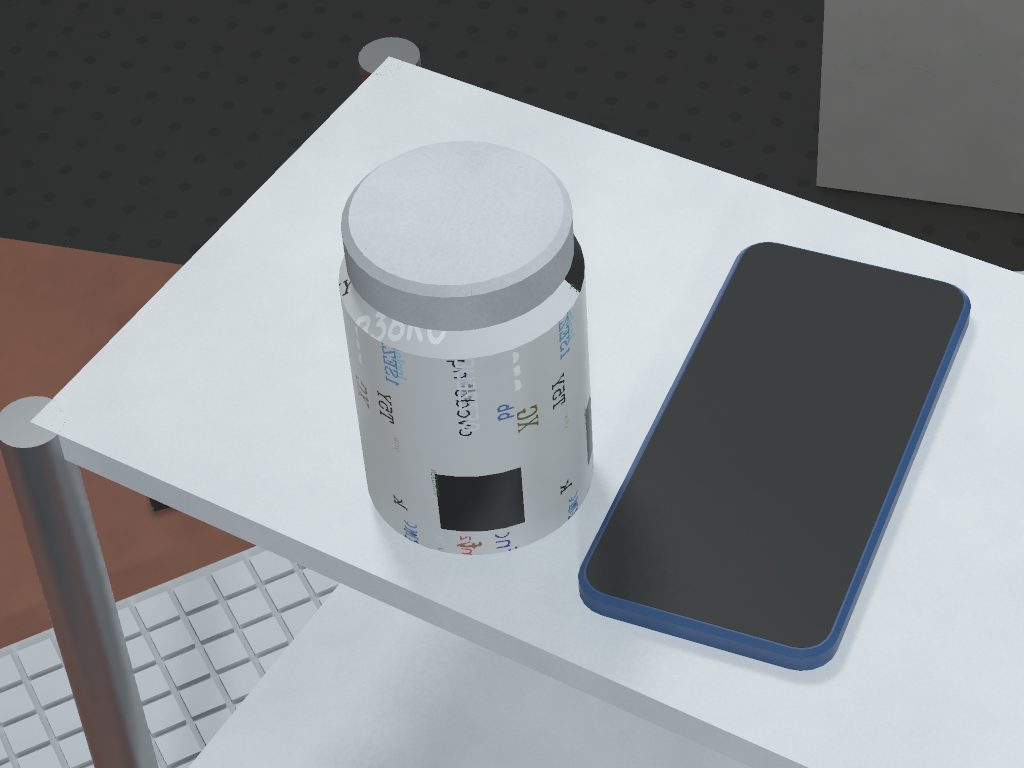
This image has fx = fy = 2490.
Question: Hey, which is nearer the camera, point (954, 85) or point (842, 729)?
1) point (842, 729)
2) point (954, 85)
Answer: 1

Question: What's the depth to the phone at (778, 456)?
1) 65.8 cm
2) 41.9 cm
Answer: 1

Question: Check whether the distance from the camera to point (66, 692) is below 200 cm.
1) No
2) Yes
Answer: 2

